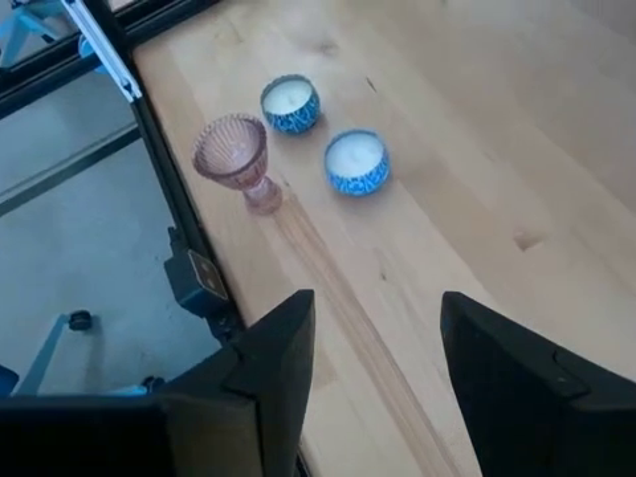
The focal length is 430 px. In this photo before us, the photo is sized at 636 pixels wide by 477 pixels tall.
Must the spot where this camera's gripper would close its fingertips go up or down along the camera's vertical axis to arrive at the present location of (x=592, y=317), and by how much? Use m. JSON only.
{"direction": "down", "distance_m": 0.043}

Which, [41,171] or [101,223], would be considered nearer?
[101,223]

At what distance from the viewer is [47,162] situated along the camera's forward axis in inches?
72.37

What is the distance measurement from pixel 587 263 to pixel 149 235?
1.435m

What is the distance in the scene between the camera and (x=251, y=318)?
1.289ft

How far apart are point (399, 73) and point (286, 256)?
24.5 centimetres

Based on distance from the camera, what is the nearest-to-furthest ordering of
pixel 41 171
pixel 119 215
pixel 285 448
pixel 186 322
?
pixel 285 448
pixel 186 322
pixel 119 215
pixel 41 171

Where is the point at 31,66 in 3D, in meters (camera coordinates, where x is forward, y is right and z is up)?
(0.629, -0.406, 0.244)

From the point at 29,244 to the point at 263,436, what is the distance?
1906 millimetres

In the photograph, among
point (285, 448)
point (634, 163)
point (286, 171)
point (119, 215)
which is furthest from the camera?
point (119, 215)

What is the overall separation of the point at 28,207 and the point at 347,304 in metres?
1.801

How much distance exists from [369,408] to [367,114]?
29.7 cm

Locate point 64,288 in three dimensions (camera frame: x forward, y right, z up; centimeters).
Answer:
(151.7, -86.5, -17.0)

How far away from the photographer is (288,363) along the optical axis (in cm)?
7.5

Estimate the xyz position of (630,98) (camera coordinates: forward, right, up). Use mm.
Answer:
(391, 299, 134)

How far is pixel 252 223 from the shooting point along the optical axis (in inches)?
17.27

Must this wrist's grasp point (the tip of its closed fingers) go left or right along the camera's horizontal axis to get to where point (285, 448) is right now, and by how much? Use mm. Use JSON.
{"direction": "left", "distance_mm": 23}

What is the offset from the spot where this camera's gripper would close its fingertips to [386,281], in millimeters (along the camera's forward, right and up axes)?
(266, 43, -19)

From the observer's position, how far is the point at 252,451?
5.8 cm

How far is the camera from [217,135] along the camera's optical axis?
0.383 metres

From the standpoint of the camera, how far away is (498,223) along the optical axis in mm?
370

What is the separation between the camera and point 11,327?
149.6 cm

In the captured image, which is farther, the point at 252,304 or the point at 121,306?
the point at 121,306

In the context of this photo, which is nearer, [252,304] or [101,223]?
[252,304]

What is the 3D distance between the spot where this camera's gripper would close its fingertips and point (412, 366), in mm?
251

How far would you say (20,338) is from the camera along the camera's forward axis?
4.819 ft

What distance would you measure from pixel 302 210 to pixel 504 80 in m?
0.251
